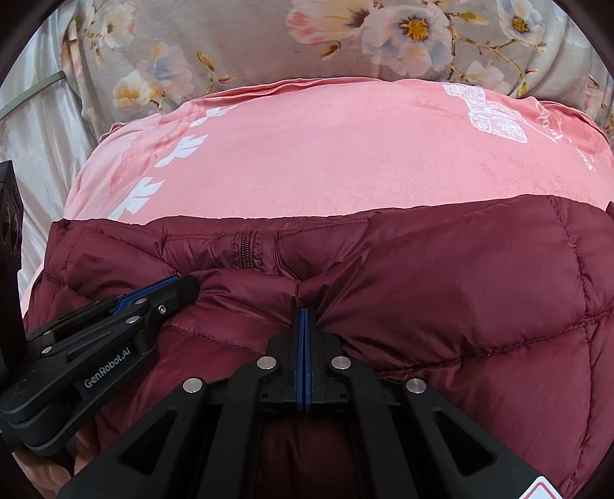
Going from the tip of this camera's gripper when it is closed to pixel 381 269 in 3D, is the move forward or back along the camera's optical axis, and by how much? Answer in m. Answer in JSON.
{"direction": "back", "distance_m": 0.030}

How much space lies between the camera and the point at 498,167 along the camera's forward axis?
0.188 m

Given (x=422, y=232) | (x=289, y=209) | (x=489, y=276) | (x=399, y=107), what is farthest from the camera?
(x=399, y=107)

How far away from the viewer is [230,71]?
1.370 ft

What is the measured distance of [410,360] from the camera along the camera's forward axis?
0.085 meters

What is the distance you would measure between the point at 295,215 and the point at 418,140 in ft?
0.601

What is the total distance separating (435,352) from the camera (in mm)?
79

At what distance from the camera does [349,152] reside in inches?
9.75

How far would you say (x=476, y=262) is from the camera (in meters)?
0.079

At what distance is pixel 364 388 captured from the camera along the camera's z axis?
6.4 centimetres

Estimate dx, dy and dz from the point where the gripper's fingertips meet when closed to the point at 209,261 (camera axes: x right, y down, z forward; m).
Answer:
(-0.066, -0.034, 0.017)

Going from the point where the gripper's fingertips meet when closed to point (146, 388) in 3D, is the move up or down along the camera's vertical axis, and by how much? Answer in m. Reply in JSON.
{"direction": "down", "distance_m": 0.028}

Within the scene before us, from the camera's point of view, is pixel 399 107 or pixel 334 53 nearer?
pixel 399 107

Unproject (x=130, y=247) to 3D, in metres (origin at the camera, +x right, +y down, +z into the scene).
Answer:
(-0.140, -0.008, 0.149)

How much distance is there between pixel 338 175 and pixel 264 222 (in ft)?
0.369

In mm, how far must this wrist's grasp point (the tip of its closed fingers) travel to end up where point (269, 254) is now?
45

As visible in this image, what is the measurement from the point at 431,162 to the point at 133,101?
0.769 meters

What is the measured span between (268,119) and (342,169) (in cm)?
23.3

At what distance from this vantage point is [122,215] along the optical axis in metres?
0.289

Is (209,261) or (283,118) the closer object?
(209,261)

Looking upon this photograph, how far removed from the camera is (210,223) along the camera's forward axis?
0.520ft

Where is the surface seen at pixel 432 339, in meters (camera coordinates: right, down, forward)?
(0.048, 0.032, 0.080)

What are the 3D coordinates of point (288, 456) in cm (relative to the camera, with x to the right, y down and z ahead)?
(-0.7, 7.2, 6.3)

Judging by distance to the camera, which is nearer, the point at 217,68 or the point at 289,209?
the point at 289,209

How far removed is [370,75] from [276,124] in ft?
0.934

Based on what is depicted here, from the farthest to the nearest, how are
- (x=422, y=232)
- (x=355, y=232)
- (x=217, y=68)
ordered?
(x=217, y=68) > (x=355, y=232) > (x=422, y=232)

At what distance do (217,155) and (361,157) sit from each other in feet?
0.735
